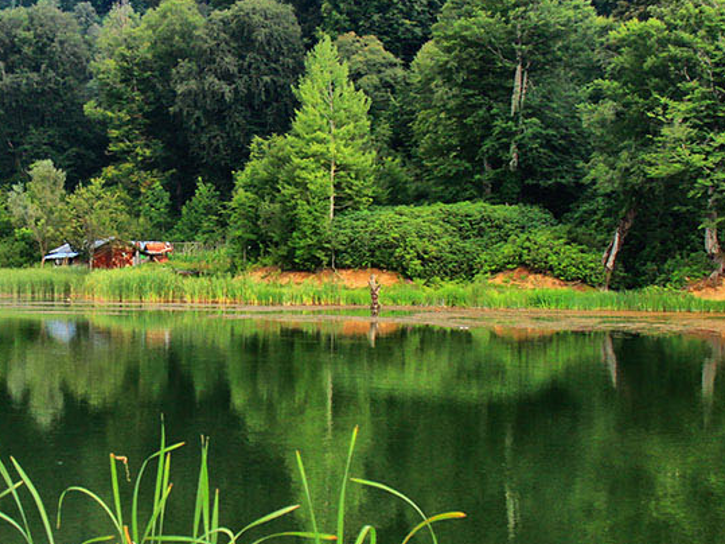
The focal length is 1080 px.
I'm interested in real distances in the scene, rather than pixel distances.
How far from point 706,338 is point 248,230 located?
1979 centimetres

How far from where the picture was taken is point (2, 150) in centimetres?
6256

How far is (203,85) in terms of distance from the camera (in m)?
52.9

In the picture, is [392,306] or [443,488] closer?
[443,488]

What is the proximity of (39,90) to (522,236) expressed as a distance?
1337 inches

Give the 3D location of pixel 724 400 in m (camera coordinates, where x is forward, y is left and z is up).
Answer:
(15.21, -4.53, -1.68)

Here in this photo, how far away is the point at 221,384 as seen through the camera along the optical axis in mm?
14897

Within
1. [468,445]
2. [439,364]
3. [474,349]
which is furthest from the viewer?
[474,349]

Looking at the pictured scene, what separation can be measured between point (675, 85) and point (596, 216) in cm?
537

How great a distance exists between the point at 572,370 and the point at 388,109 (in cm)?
3327

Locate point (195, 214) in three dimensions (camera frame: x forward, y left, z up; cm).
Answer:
(5149, 802, 276)

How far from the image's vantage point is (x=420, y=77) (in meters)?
46.4

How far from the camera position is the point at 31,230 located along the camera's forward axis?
5057 centimetres

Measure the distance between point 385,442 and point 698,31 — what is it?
29366mm

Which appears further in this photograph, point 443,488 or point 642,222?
point 642,222

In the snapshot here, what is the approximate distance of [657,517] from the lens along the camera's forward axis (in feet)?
28.5

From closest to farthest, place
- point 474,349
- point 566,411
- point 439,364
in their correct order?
point 566,411
point 439,364
point 474,349

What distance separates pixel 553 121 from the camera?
144ft

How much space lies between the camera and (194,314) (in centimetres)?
3196

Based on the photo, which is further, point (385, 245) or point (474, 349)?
point (385, 245)

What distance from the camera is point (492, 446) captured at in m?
11.1

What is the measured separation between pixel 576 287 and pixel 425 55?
12415mm

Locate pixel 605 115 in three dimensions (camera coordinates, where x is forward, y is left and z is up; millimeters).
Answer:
(39616, -7967, 5293)
